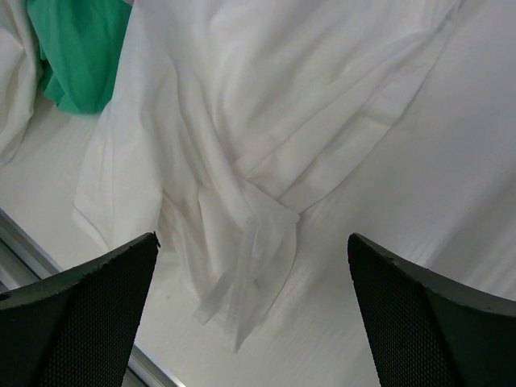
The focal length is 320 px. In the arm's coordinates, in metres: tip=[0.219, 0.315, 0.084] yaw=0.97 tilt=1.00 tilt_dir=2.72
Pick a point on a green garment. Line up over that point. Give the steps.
Green garment: pixel (79, 32)
Going straight down, the gripper lands at: (279, 236)
Error right in the picture ≈ -0.130 m
Error up in the picture ≈ 0.138 m
Picture right, in the arm's axes = (cos(yaw), sin(yaw)) = (cos(0.97), sin(0.97)) = (0.565, 0.825)
Picture up, in the arm's axes = (-sin(yaw), cos(yaw)) = (-0.825, 0.565)
Move = error right × picture right + error up × picture up = -0.130 × (0.565, 0.825) + 0.138 × (-0.825, 0.565) = (-0.187, -0.029) m
Goal = tip + move = (0.219, 0.315) + (-0.187, -0.029) = (0.032, 0.286) m
Length of the move = √((-0.187)² + (-0.029)²) = 0.189 m
Lined up before the move (within 0.02 m)? 0.189 ≥ 0.02, so no
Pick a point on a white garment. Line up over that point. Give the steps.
White garment: pixel (247, 105)
Going straight down, the gripper lands at: (279, 236)
Error right in the picture ≈ -0.019 m
Error up in the picture ≈ 0.090 m
Picture right, in the arm's axes = (cos(yaw), sin(yaw)) = (cos(0.97), sin(0.97)) = (0.565, 0.825)
Picture up, in the arm's axes = (-sin(yaw), cos(yaw)) = (-0.825, 0.565)
Move = error right × picture right + error up × picture up = -0.019 × (0.565, 0.825) + 0.090 × (-0.825, 0.565) = (-0.085, 0.035) m
Goal = tip + move = (0.219, 0.315) + (-0.085, 0.035) = (0.134, 0.350) m
Length of the move = √((-0.085)² + 0.035²) = 0.092 m
Lined up before the move (within 0.02 m)? 0.092 ≥ 0.02, so no
